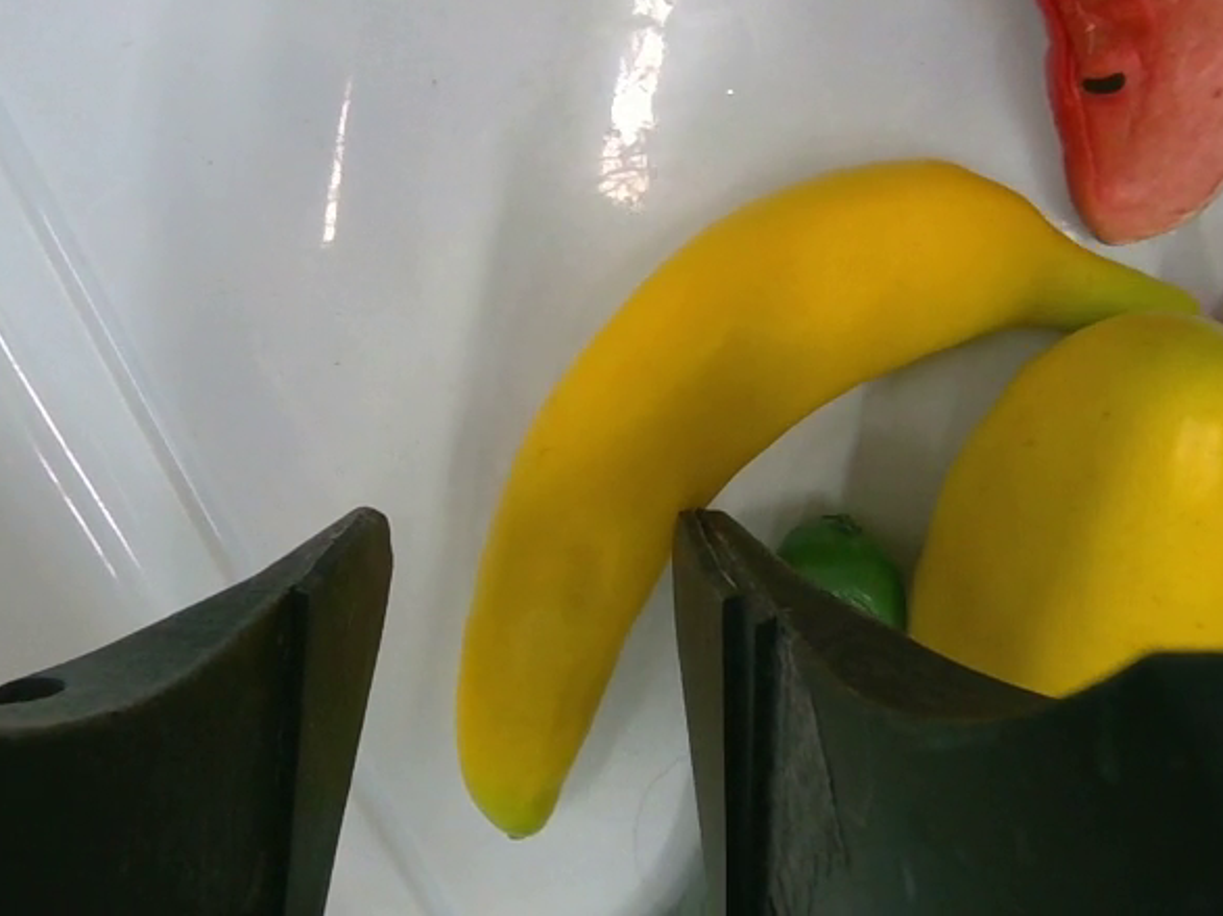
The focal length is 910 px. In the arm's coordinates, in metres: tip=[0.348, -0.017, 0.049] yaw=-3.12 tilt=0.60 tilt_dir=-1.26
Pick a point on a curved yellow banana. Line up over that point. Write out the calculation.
Curved yellow banana: at (894, 257)
Going straight down, the gripper lands at: (529, 528)
Error right in the picture ≈ 0.054 m
Error up in the picture ≈ 0.045 m
Picture right, in the arm's axes = (cos(yaw), sin(yaw)) = (cos(-3.12), sin(-3.12)) = (-1.000, -0.022)
Picture up, in the arm's axes = (-sin(yaw), cos(yaw)) = (0.022, -1.000)
Move = error right × picture right + error up × picture up = 0.054 × (-1.000, -0.022) + 0.045 × (0.022, -1.000) = (-0.053, -0.046) m
New position = tip + move = (0.348, -0.017) + (-0.053, -0.046) = (0.295, -0.063) m
Length of the move = √((-0.053)² + (-0.046)²) = 0.070 m
Lined up before moving (within 0.02 m)? 0.070 ≥ 0.02, so no
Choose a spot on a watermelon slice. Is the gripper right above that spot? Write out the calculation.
Watermelon slice: at (1213, 9)
Going straight down, the gripper lands at: (529, 528)
Error right in the picture ≈ 0.093 m
Error up in the picture ≈ 0.078 m
Picture right, in the arm's axes = (cos(yaw), sin(yaw)) = (cos(-3.12), sin(-3.12)) = (-1.000, -0.022)
Picture up, in the arm's axes = (-sin(yaw), cos(yaw)) = (0.022, -1.000)
Move = error right × picture right + error up × picture up = 0.093 × (-1.000, -0.022) + 0.078 × (0.022, -1.000) = (-0.091, -0.080) m
New position = tip + move = (0.348, -0.017) + (-0.091, -0.080) = (0.257, -0.097) m
Length of the move = √((-0.091)² + (-0.080)²) = 0.121 m
Lined up (within 0.02 m)? 0.121 ≥ 0.02, so no
